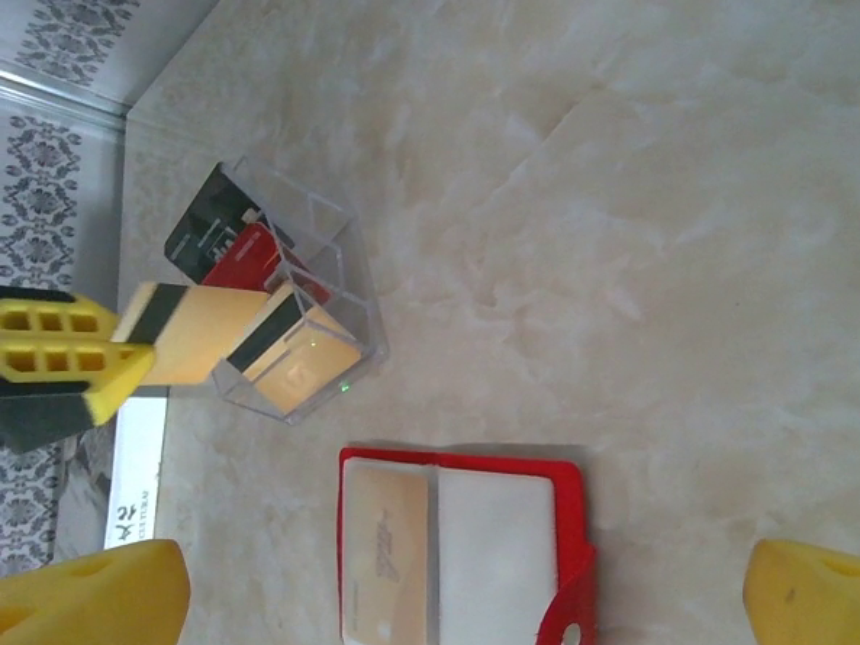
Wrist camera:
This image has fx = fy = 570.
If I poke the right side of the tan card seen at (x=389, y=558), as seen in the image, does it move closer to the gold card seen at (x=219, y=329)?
Yes

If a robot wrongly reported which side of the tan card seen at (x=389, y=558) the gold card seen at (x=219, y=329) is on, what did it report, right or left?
Right

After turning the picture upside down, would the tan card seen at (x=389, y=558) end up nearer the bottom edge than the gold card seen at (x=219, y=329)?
No

